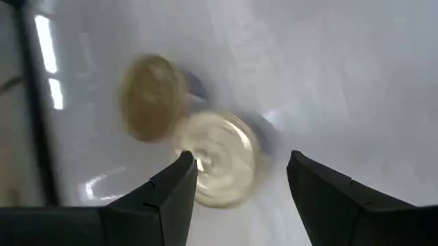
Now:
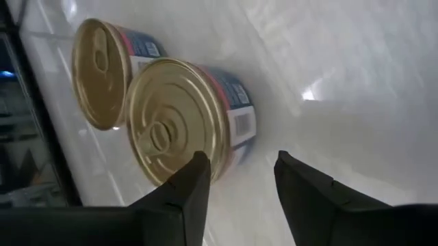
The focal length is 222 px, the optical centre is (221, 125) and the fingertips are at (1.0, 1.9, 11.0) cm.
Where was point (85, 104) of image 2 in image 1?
[130, 118]
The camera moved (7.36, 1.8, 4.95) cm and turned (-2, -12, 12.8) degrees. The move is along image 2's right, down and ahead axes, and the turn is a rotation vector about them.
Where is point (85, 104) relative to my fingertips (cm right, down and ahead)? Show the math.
Match in image 1: (130, 118)
Lens distortion: small
With the camera's turn undone = (130, 118) rotated by (2, 12, -12.8) degrees = (180, 125)
Parallax in x = 180 - 85 = 95 px
Pixels from centre = 180 - 221 = -41 px
Depth = (focal length * move right - pixels from centre * move ahead) / parallax = (222 * 7.36 - (-41) * 4.95) / 95 = (1633.92 - (-202.95)) / 95 = 1836.87 / 95 = 19.3 cm
Right of the camera = (x - centre x) * depth / focal length = (85 - 221) * 19.3 / 222 = -11.8 cm
Down from the camera = (y - centre y) * depth / focal length = (104 - 125) * 19.3 / 222 = -1.8 cm
Offset = (right, down, depth) - fingertips = (-11.8, -1.8, 19.3) - (1.0, 1.9, 11.0) = (-12.8, -3.7, 8.3) cm
Is that point where the fingertips would close? no
